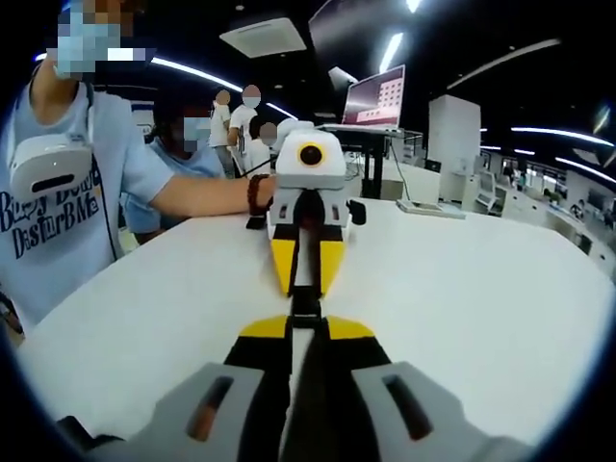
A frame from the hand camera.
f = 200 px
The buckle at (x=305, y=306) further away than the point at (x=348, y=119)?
nope
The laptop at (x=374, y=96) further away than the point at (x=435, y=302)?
yep
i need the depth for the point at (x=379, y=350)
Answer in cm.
roughly 7.4cm
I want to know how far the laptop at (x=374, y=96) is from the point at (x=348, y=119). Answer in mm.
roughly 170mm
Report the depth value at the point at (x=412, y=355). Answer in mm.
roughly 95mm
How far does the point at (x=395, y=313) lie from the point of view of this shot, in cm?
roughly 13.2cm
